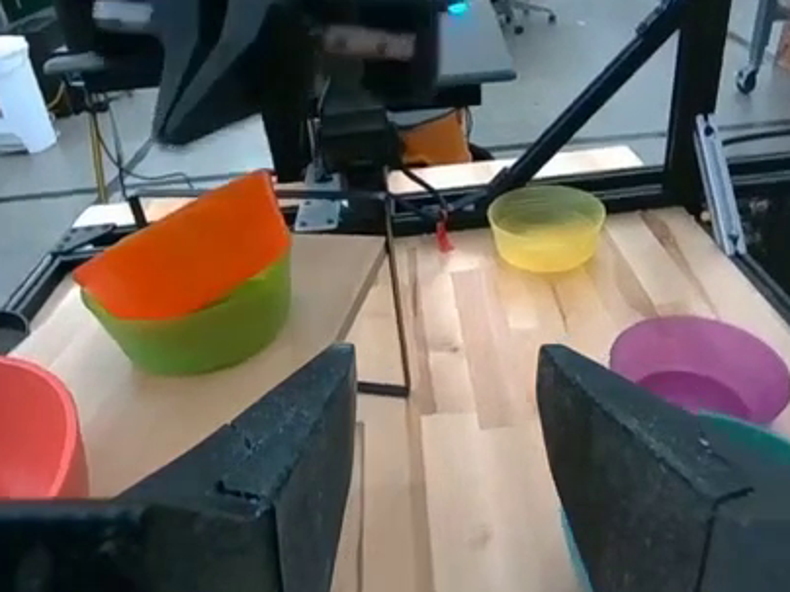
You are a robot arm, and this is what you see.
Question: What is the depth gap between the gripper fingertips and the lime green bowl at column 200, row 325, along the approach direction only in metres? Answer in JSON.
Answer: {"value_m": 0.199}

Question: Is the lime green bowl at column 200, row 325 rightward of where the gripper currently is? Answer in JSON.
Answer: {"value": false}

